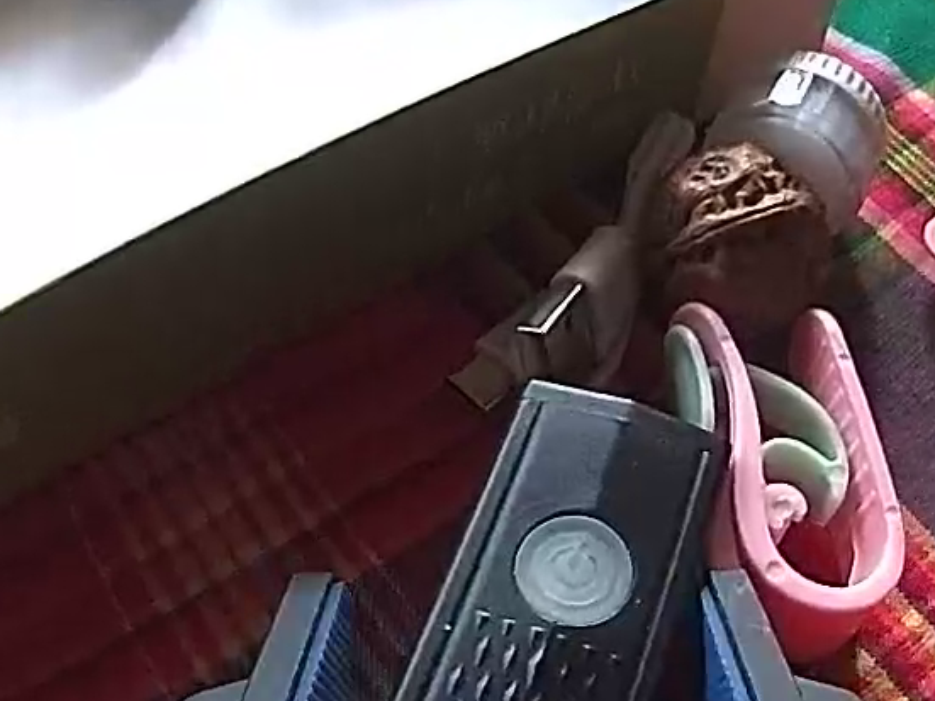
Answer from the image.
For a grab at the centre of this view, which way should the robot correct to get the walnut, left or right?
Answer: right
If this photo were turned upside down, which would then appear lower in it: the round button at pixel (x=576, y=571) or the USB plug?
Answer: the USB plug
